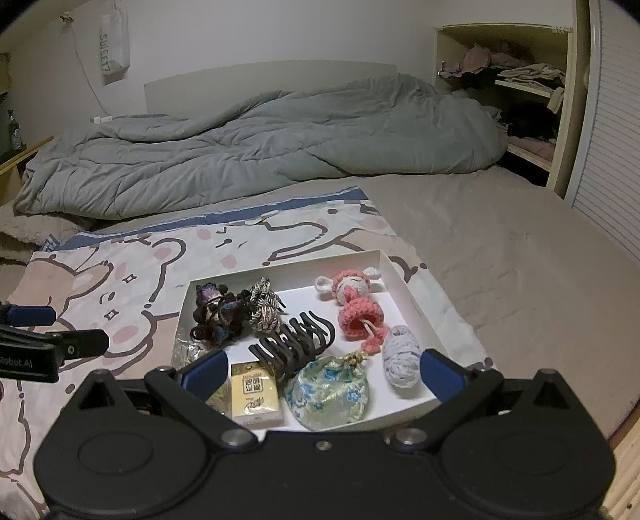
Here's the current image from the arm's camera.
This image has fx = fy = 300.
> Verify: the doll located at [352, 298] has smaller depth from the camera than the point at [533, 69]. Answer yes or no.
Yes.
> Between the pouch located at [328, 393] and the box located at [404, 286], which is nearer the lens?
pouch
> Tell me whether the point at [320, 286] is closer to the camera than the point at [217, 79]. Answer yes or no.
Yes.
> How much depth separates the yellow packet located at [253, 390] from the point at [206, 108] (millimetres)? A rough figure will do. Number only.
768
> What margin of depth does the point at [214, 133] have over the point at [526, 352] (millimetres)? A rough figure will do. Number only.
592
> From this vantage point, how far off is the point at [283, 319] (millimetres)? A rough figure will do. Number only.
428
